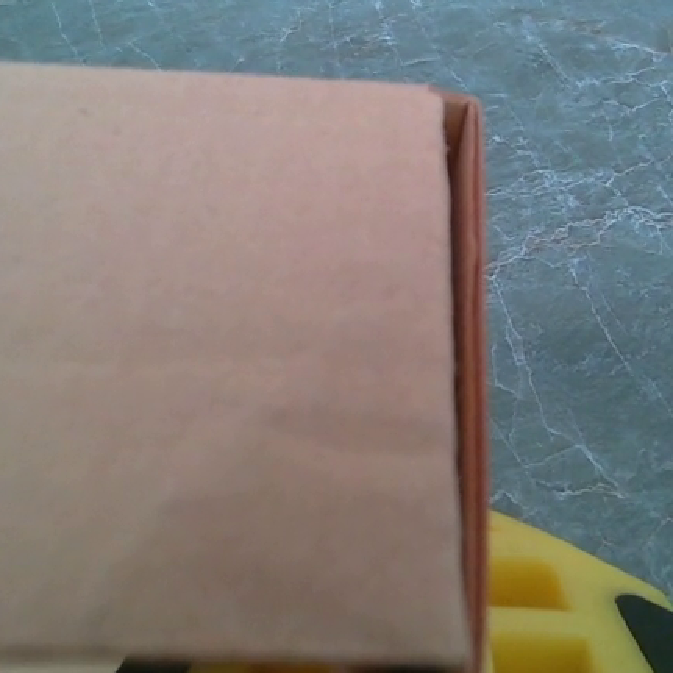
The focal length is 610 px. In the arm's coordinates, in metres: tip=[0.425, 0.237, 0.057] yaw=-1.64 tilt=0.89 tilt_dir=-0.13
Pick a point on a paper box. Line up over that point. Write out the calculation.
Paper box: at (197, 288)
Going straight down, the gripper lands at: (405, 542)
Offset right in the picture ≈ -0.023 m
Offset up in the picture ≈ 0.016 m
Picture right, in the arm's axes = (cos(yaw), sin(yaw)) = (cos(-1.64), sin(-1.64)) = (-0.069, -0.998)
Picture up, in the arm's axes = (-sin(yaw), cos(yaw)) = (0.998, -0.069)
Move = offset right × picture right + offset up × picture up = -0.023 × (-0.069, -0.998) + 0.016 × (0.998, -0.069) = (0.018, 0.022) m
Target = tip + move = (0.425, 0.237) + (0.018, 0.022) = (0.443, 0.259) m
Length of the move = √(0.018² + 0.022²) = 0.028 m
Lined up to begin with (within 0.02 m)? 0.028 ≥ 0.02, so no
